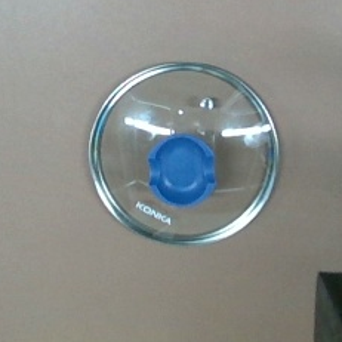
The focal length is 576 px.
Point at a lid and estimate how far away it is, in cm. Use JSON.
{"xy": [182, 156], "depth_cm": 47.5}
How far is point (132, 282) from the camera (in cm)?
55.2
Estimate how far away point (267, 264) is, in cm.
54.7
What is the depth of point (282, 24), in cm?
51.7
